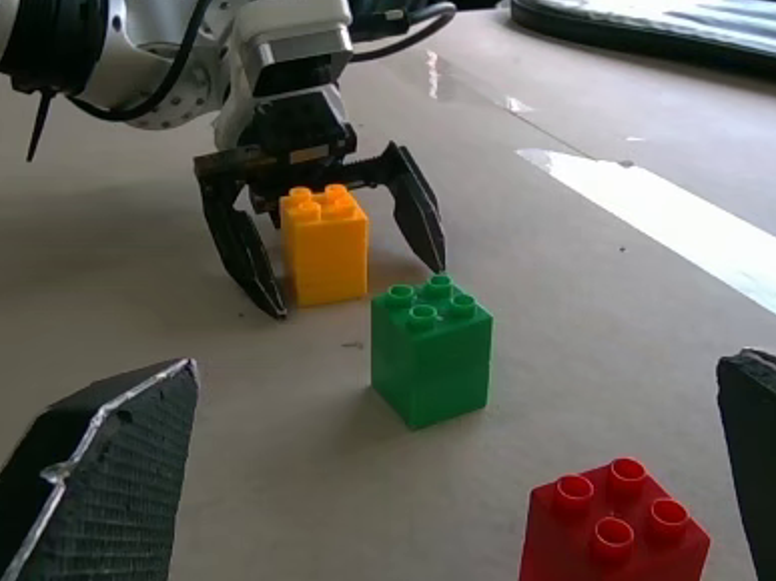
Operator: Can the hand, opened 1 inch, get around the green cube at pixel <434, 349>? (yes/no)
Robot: No.
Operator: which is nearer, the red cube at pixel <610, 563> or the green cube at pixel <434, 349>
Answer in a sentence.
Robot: Of the red cube at pixel <610, 563> and the green cube at pixel <434, 349>, the lower depth value goes to the red cube.
